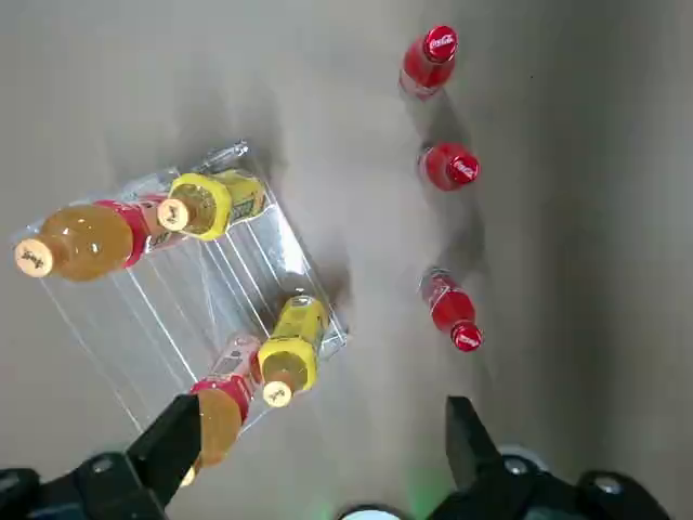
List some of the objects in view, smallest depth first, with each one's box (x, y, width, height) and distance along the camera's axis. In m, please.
- orange juice bottle: [14, 205, 119, 77]; 0.334 m
- red coca-cola bottle: [400, 26, 58, 74]; 0.381 m
- yellow label bottle: [157, 169, 108, 71]; 0.393 m
- red coca-cola bottle: [419, 143, 61, 48]; 0.398 m
- orange juice bottle: [183, 335, 78, 149]; 0.411 m
- yellow label bottle: [258, 296, 70, 111]; 0.439 m
- red coca-cola bottle: [420, 268, 63, 84]; 0.465 m
- clear plastic tray: [40, 142, 306, 288]; 0.639 m

